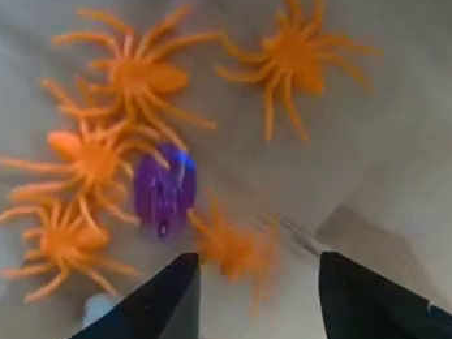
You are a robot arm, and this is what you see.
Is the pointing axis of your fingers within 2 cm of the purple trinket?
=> no
